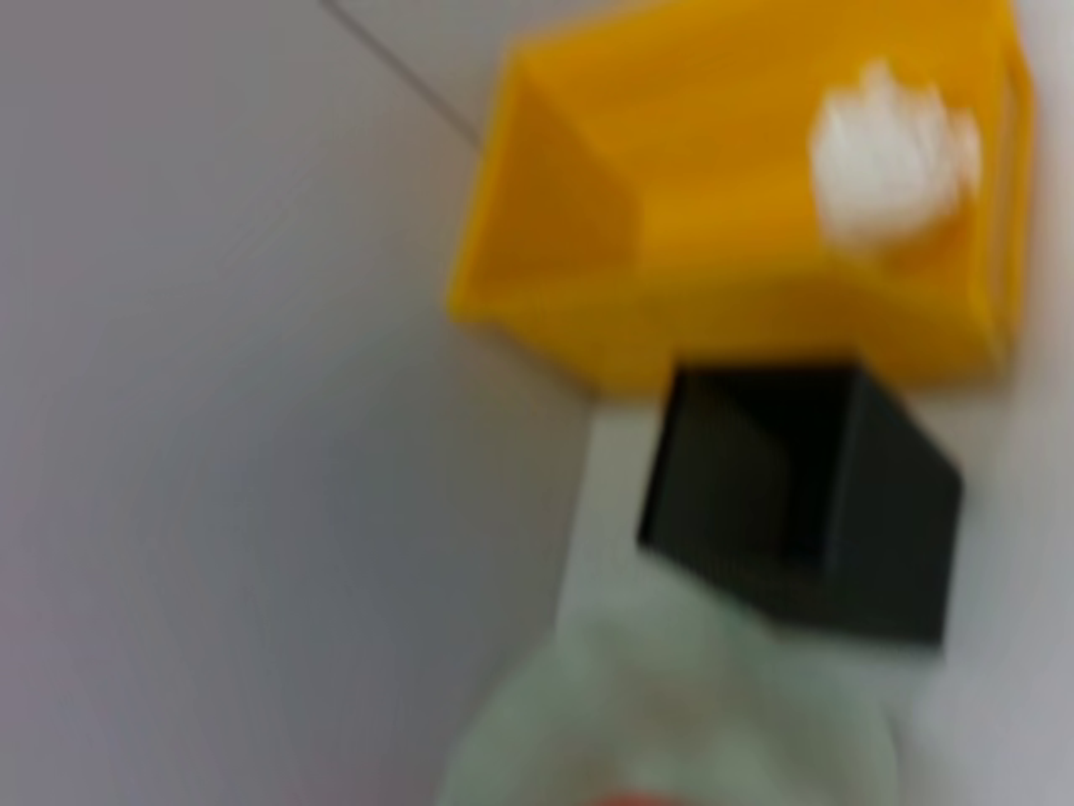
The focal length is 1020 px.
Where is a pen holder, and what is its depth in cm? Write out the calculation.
Location: (801, 496)
Edges: (653, 465), (959, 519)
Span in pixels = √((959 - 653)² + (519 - 465)²) = 311 px
Real span ≈ 12.4 cm
Depth = focal length × real span / span in pixels = 1020 × 12.4 / 311 = 40.7 cm
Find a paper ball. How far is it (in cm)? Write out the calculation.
Location: (891, 148)
Edges: (896, 79), (896, 245)
Span in pixels = 245 - 79 = 166 px
Real span ≈ 7.1 cm
Depth = focal length × real span / span in pixels = 1020 × 7.1 / 166 = 43.6 cm
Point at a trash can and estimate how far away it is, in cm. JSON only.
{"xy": [705, 319], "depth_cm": 41.1}
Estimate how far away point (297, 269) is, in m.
0.401
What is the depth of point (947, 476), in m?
0.392
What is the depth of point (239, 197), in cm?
38.3
